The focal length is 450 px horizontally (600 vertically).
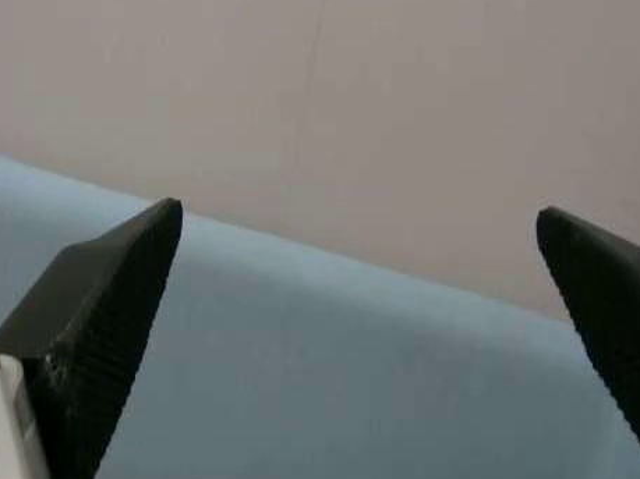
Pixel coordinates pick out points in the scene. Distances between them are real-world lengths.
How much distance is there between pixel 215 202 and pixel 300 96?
19.4 cm

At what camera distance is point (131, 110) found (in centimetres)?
71.3

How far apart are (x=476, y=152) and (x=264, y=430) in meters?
0.495

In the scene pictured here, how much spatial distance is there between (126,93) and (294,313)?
372 millimetres

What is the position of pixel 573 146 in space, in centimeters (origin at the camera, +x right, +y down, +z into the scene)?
(45.0, -12.4, 79.5)

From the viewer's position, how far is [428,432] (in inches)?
27.97

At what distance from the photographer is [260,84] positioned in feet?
2.388

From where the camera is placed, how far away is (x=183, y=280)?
0.643 m

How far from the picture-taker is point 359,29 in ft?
2.377

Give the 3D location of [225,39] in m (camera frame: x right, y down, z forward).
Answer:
(-0.150, -0.237, 0.708)

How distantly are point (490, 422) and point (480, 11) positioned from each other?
498 millimetres

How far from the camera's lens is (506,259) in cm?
83.0

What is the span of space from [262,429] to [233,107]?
1.249 ft

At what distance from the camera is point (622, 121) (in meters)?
0.790

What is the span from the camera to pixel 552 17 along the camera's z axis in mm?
743

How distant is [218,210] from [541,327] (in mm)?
556

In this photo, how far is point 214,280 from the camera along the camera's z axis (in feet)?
2.142

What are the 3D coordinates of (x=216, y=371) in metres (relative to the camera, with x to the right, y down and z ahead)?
(-0.151, 0.144, 0.664)
